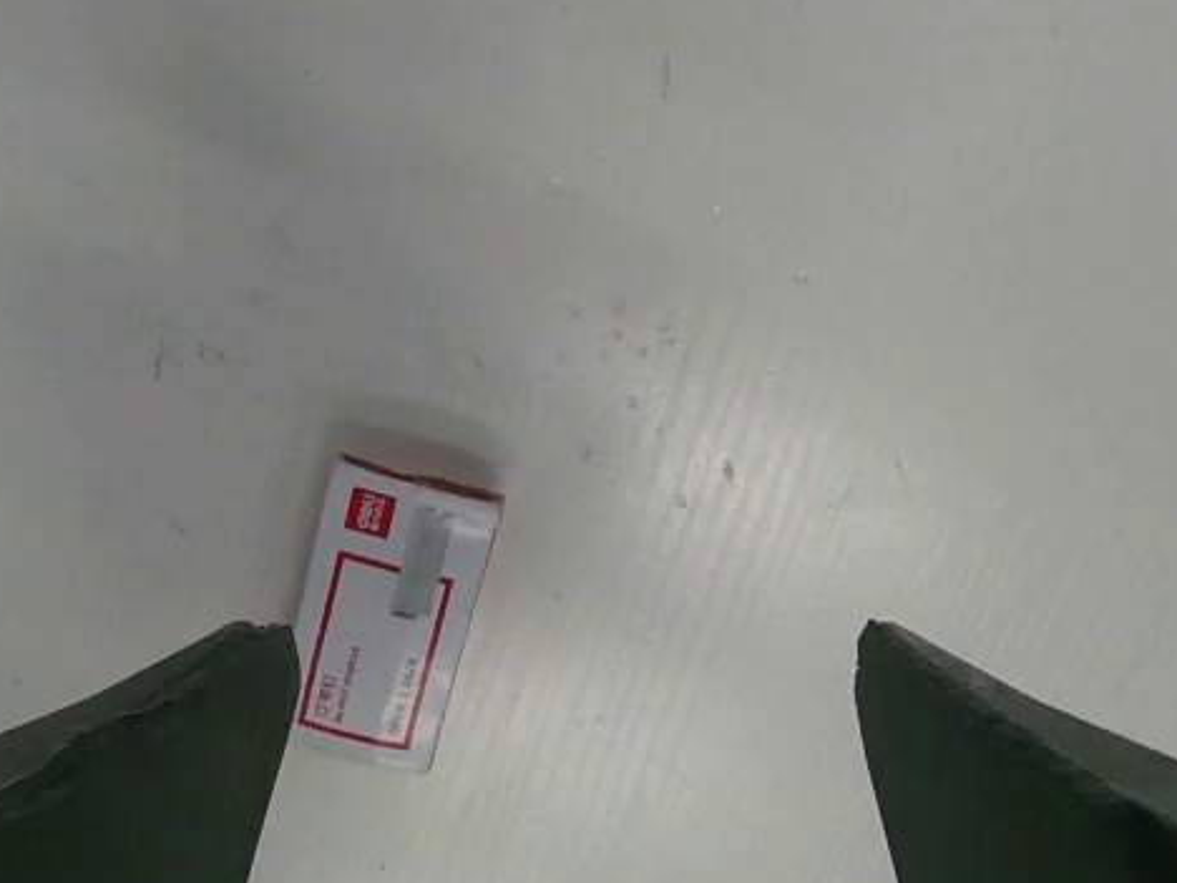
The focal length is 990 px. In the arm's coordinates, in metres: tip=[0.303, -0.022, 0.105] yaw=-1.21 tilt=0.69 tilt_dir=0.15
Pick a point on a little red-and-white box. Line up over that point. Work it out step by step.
Little red-and-white box: at (406, 539)
Spot straight below the gripper: (508, 521)
Error right in the picture ≈ -0.024 m
Error up in the picture ≈ -0.002 m
Picture right, in the arm's axes = (cos(yaw), sin(yaw)) = (cos(-1.21), sin(-1.21)) = (0.353, -0.936)
Picture up, in the arm's axes = (-sin(yaw), cos(yaw)) = (0.936, 0.353)
Move = error right × picture right + error up × picture up = -0.024 × (0.353, -0.936) + (-0.002) × (0.936, 0.353) = (-0.010, 0.022) m
Target = tip + move = (0.303, -0.022) + (-0.010, 0.022) = (0.293, 0.000) m
Distance to move = √((-0.010)² + 0.022²) = 0.024 m
Lined up before the move (within 0.02 m)? 0.024 ≥ 0.02, so no
